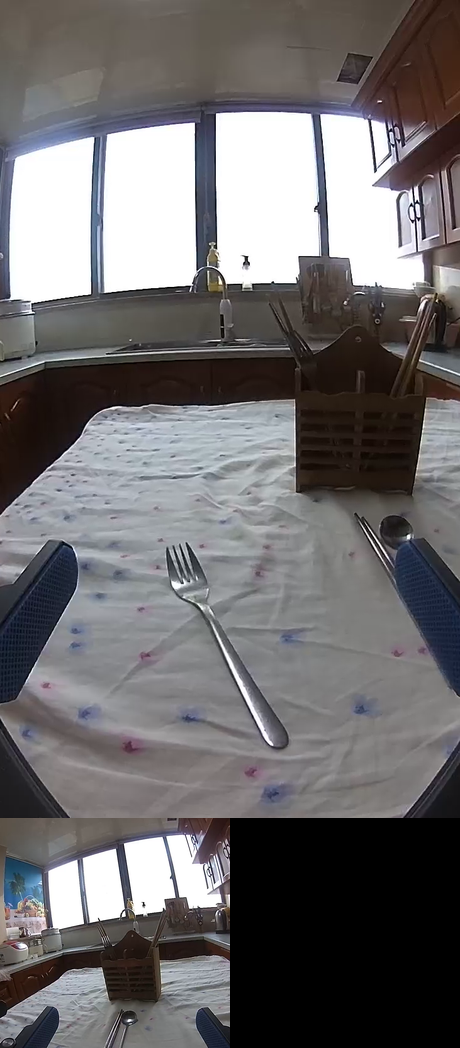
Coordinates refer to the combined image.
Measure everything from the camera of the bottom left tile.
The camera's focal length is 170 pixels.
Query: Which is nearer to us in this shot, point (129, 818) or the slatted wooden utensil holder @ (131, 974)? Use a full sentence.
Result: Out of point (129, 818) and the slatted wooden utensil holder @ (131, 974), closest to the camera is the slatted wooden utensil holder @ (131, 974).
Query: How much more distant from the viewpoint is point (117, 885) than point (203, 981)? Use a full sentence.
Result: Taking point (203, 981) as the reference, point (117, 885) is farther away by 1.87 meters.
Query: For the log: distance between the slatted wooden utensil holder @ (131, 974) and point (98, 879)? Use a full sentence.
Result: In the real scene, the slatted wooden utensil holder @ (131, 974) and point (98, 879) are separated by 2.21 meters, point to point.
